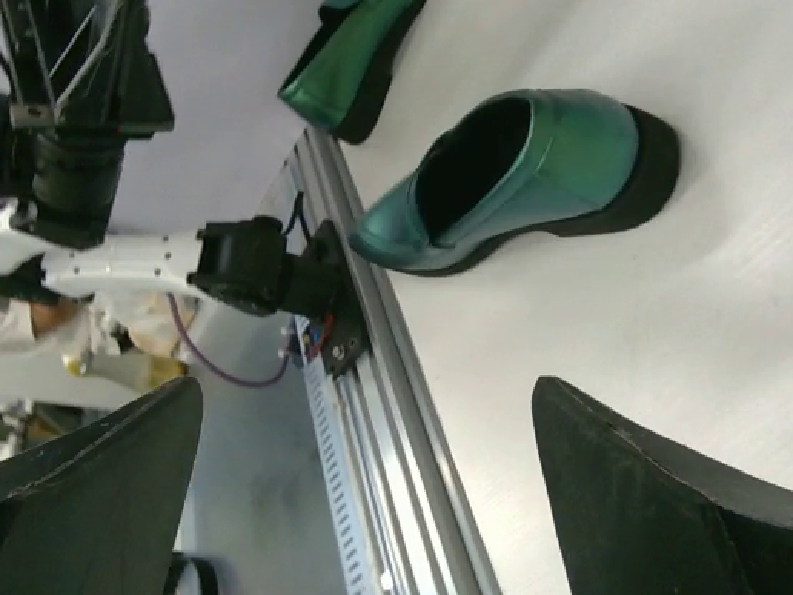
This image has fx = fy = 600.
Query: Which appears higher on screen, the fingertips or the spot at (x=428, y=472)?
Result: the fingertips
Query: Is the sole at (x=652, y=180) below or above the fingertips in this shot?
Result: above
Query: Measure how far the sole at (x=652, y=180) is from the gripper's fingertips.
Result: 0.267 m
